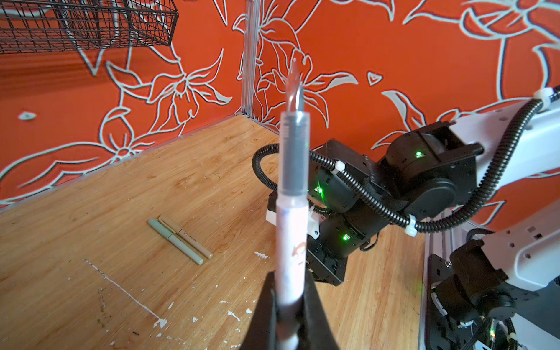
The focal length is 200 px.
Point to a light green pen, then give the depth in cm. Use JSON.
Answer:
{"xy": [176, 242], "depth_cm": 37.9}

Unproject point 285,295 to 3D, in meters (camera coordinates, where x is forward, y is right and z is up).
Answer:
(0.076, 0.002, -0.042)

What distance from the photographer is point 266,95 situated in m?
0.781

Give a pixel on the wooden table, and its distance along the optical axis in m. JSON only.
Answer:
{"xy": [89, 213], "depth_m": 0.401}

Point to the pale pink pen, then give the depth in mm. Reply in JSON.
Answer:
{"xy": [293, 194], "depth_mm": 69}

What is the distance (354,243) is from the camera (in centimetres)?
26.0

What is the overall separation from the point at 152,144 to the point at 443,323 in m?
0.780

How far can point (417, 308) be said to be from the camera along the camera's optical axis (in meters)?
0.370

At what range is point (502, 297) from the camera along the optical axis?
0.909 feet

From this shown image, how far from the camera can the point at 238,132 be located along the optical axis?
0.699 m

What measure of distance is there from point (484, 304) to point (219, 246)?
43.7 centimetres

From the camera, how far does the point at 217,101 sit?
0.722 meters

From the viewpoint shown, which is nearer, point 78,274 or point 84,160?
point 78,274

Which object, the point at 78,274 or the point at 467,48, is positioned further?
the point at 467,48

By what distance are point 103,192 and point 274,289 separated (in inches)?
20.38

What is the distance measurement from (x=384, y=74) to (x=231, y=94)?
0.528 m

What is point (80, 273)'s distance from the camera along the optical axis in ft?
1.078

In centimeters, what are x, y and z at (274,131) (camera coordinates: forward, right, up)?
(79.1, -2.1, 16.6)

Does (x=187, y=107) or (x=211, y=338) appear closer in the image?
(x=211, y=338)

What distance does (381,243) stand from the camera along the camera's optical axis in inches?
18.16
